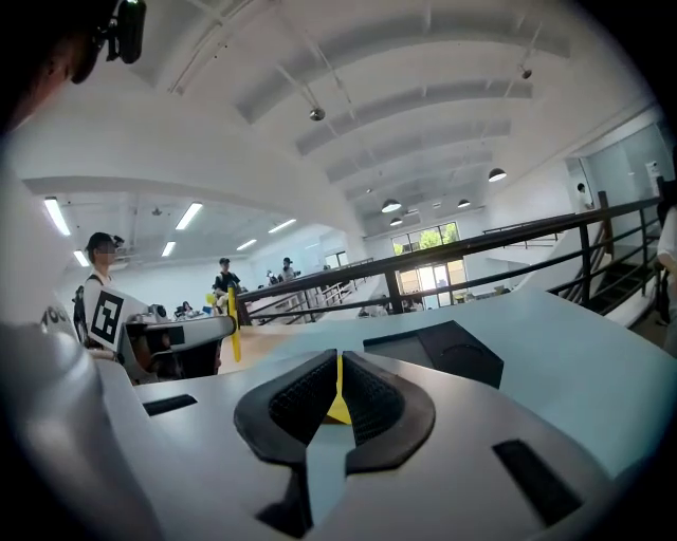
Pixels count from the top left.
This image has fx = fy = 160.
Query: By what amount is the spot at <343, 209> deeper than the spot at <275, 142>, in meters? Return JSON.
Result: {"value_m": 2.52}
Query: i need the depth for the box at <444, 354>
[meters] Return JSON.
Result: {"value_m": 0.26}
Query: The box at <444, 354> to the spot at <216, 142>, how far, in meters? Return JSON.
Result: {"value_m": 2.55}
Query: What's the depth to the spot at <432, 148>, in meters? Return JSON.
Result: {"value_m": 3.10}
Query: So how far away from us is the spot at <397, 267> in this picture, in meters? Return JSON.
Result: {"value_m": 0.82}
